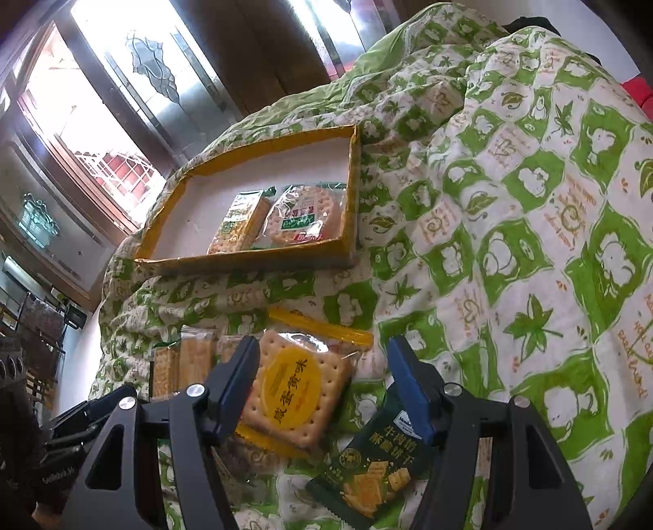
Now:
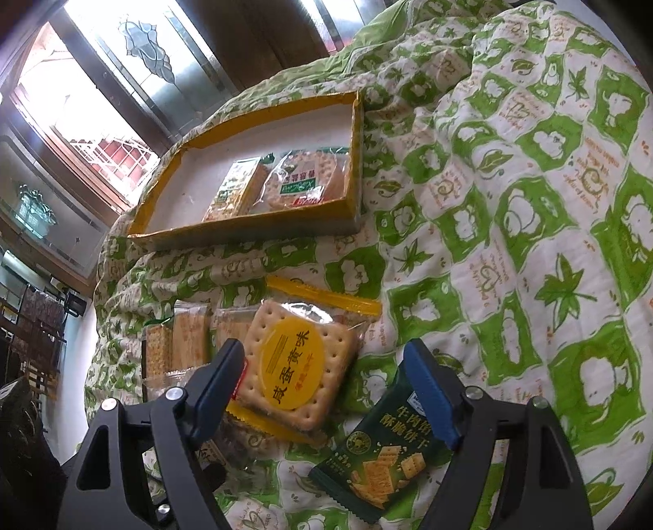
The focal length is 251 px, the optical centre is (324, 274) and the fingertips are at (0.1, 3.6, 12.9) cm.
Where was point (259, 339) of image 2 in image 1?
[262, 365]
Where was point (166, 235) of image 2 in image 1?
[173, 262]
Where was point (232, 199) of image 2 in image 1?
[235, 231]
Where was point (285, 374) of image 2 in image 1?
[285, 397]
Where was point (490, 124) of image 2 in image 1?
[479, 163]
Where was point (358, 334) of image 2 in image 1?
[351, 362]
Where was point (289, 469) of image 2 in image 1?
[288, 482]
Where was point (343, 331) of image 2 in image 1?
[338, 359]
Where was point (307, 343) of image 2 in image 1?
[306, 370]
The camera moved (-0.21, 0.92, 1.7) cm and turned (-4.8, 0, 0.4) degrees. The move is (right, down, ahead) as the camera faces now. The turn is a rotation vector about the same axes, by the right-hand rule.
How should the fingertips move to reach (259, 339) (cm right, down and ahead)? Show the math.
In image 1: (262, 365)
Lens distortion: small
With the camera's turn undone = (262, 365) rotated by (4.8, 0, -0.4) degrees = (264, 342)
Parallax in x = 264 - 259 = 5 px, too small to triangulate
Estimated depth ~ 15.4 cm
Right of the camera ~ -4.2 cm
Down from the camera ~ 4.2 cm
From the fingertips = (right, down, depth) - fingertips = (-4.2, 4.2, 15.4) - (0.1, 3.6, 12.9) = (-4.3, 0.6, 2.5) cm
Between the fingers? no
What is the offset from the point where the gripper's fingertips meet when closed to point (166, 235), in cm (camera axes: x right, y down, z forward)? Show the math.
In image 1: (173, 262)
Lens distortion: too large to triangulate
Estimated depth ~ 21.6 cm
Right of the camera ~ -16.1 cm
Down from the camera ~ -4.0 cm
From the fingertips = (right, down, depth) - fingertips = (-16.1, -4.0, 21.6) - (0.1, 3.6, 12.9) = (-16.2, -7.6, 8.7) cm
Between the fingers? no
